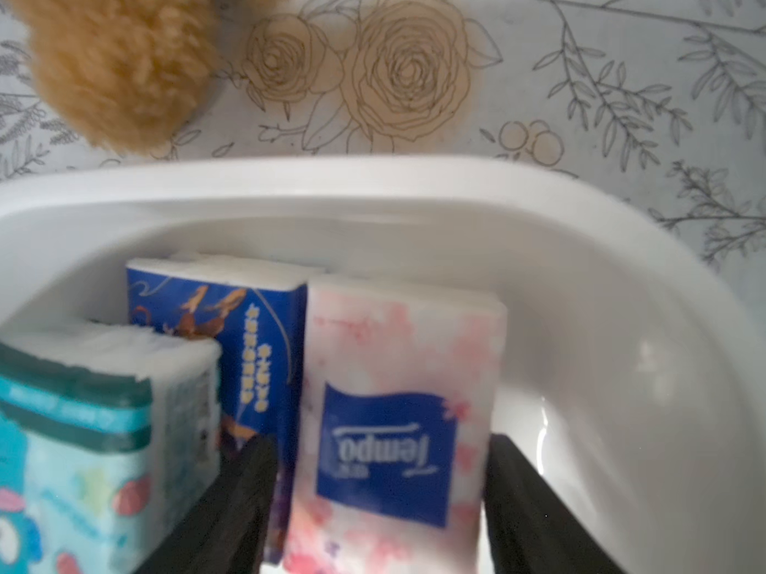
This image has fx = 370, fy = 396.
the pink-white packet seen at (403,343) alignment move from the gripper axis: Right: 0.5 centimeters, up: 2.9 centimeters.
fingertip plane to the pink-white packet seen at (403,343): 0.6 centimeters.
